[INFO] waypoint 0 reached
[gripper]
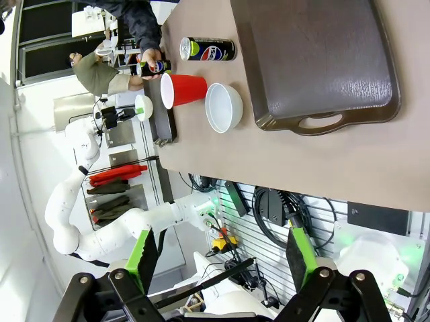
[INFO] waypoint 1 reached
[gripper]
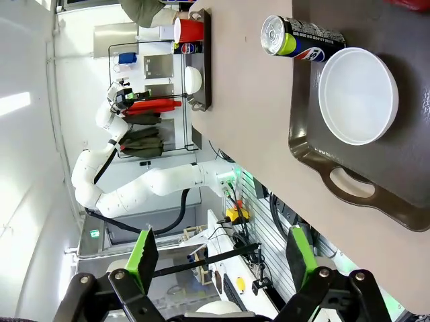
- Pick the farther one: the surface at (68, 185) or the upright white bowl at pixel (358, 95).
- The surface at (68, 185)
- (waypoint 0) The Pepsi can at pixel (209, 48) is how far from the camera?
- Around 46.1 cm
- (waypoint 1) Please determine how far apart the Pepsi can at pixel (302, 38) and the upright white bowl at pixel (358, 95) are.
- Around 10.8 cm
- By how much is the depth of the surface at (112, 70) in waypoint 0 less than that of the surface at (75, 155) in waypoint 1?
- 73.8 cm
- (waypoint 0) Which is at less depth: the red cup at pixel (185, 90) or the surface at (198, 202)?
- The red cup at pixel (185, 90)
